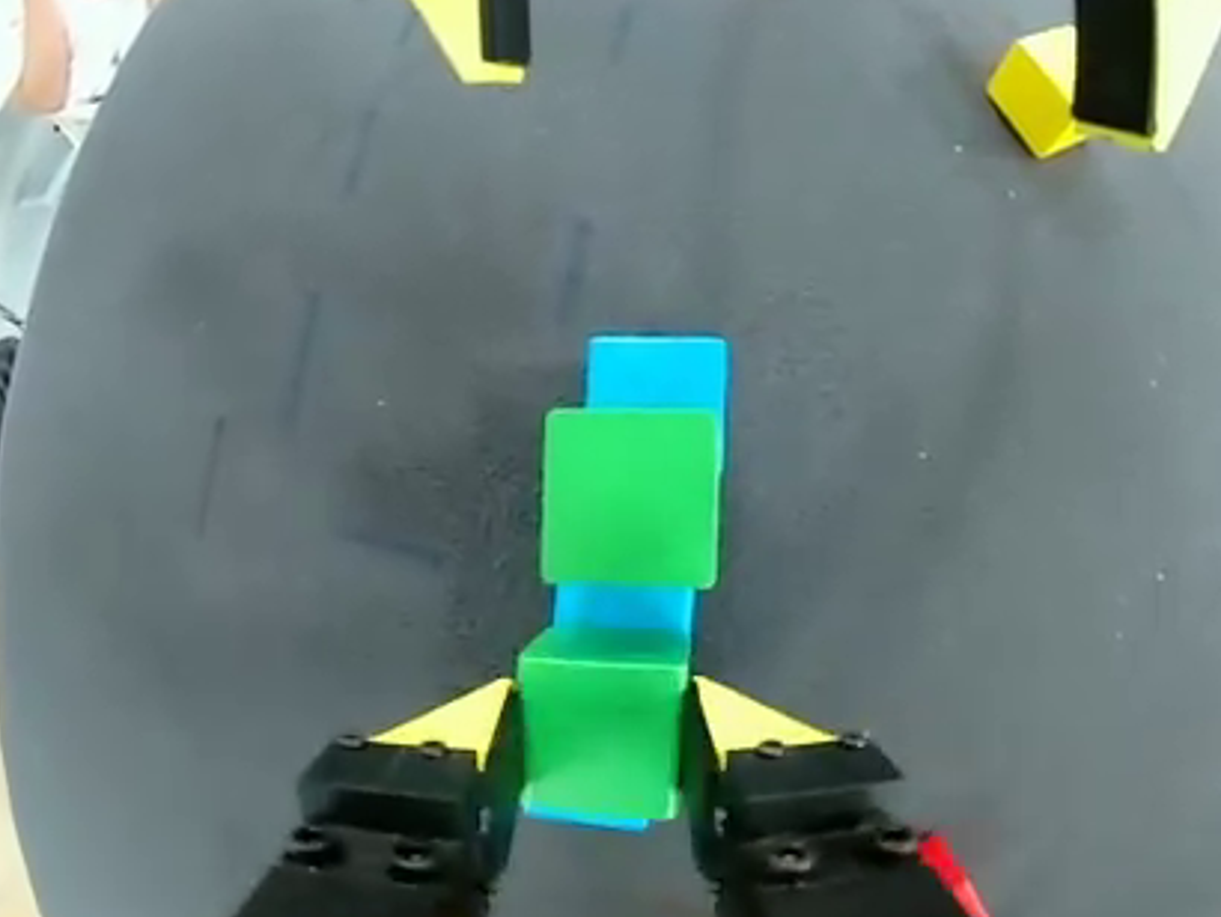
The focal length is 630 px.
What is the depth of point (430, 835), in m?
0.068
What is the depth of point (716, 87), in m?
0.172
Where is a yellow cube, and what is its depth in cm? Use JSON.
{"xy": [1031, 87], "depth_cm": 13.4}
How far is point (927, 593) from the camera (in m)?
0.151
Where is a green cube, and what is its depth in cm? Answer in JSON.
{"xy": [626, 468], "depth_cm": 11.0}
